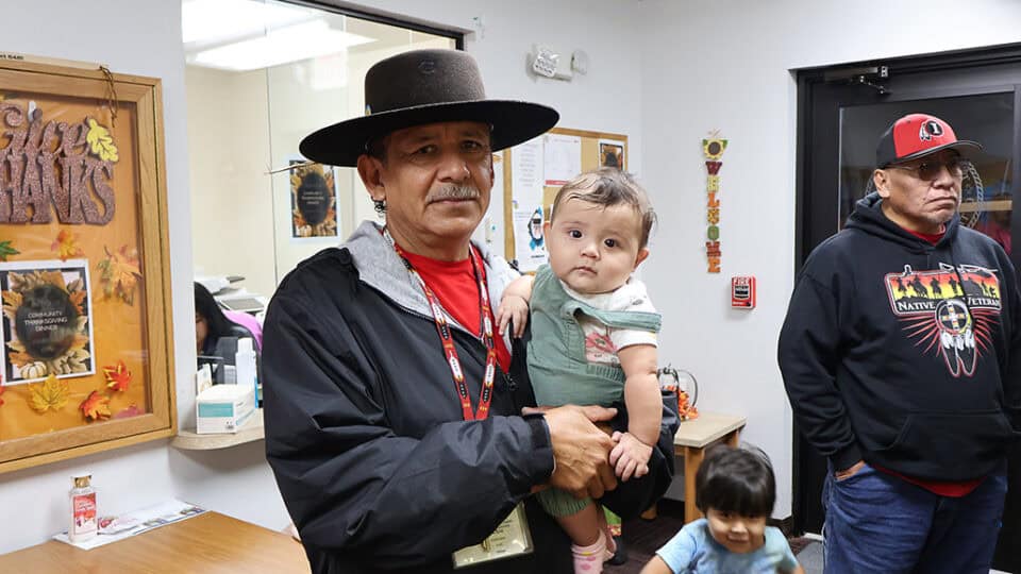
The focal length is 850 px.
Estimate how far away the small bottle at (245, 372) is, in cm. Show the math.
Opposite edges: (251, 338), (255, 407)
Physical span ≈ 22.0 cm
Span in pixels = sqrt((255 - 251)^2 + (407 - 338)^2) = 69 px
Distance = focal length * physical span / span in pixels = 850 * 22.0 / 69 = 271.0 cm
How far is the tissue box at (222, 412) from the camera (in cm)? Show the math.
Opposite edges: (195, 406), (257, 406)
Physical span ≈ 18.2 cm
Span in pixels = 257 - 195 = 62 px
Distance = focal length * physical span / span in pixels = 850 * 18.2 / 62 = 249.5 cm
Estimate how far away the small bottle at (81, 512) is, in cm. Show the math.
Opposite edges: (83, 474), (83, 541)
Physical span ≈ 17.5 cm
Span in pixels = 541 - 474 = 67 px
Distance = focal length * physical span / span in pixels = 850 * 17.5 / 67 = 222.0 cm
